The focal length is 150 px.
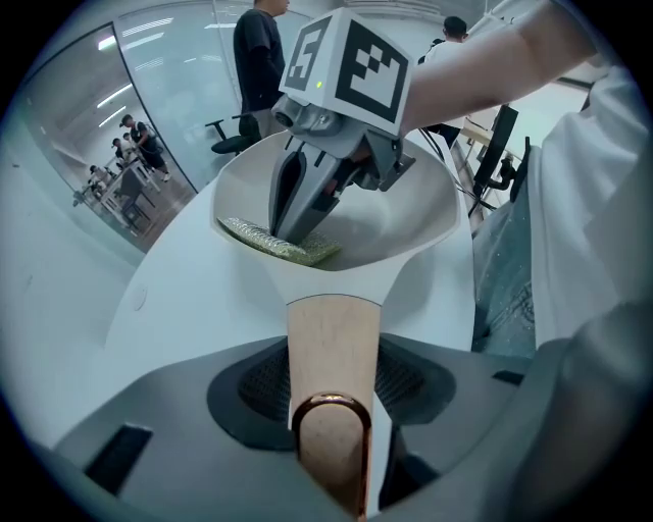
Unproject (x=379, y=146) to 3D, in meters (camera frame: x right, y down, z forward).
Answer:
(0.040, -0.088, 0.100)

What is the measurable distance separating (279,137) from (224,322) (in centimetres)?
30.9

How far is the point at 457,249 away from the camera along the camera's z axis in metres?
0.20

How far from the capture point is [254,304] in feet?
0.61

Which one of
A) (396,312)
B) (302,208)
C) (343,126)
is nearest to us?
(343,126)

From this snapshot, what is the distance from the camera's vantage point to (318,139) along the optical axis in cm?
10.7

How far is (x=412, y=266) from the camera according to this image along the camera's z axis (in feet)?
0.65

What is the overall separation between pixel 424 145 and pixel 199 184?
2.30m

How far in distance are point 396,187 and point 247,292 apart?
0.905 feet

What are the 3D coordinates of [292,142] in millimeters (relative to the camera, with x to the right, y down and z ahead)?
(-35, -116, 129)

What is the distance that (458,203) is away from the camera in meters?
0.13

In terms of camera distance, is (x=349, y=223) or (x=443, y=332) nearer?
(x=443, y=332)

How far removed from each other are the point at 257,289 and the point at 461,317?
0.28 metres

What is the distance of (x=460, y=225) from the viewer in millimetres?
226

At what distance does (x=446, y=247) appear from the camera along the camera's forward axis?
20.8cm

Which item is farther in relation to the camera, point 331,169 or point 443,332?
point 443,332

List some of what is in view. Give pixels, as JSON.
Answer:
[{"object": "copper-coloured ring", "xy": [331, 398]}, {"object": "wooden handle", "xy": [333, 320]}]

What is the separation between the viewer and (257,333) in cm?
16.9
